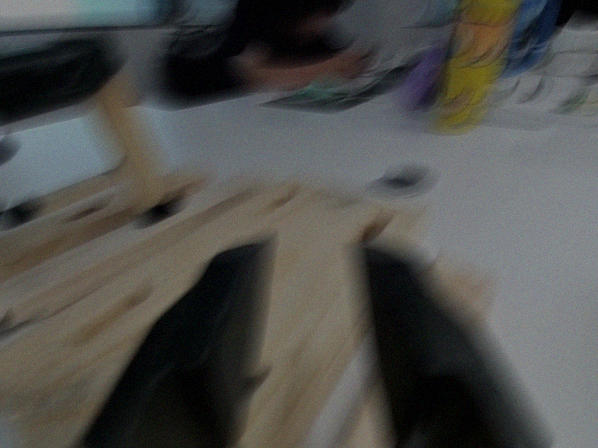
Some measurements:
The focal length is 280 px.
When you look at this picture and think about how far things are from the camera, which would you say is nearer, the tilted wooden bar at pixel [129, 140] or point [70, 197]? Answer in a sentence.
It looks like the tilted wooden bar at pixel [129, 140] is nearer.
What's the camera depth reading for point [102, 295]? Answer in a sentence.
That's 159 mm.
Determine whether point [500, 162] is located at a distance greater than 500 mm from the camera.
Nope
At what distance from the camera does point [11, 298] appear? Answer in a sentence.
That's 168 mm.
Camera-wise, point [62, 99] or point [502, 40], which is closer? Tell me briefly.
Looks like point [62, 99].
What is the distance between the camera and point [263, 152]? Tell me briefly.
Estimated at 413 mm.
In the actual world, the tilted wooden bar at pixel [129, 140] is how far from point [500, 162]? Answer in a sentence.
It comes to 403 mm.
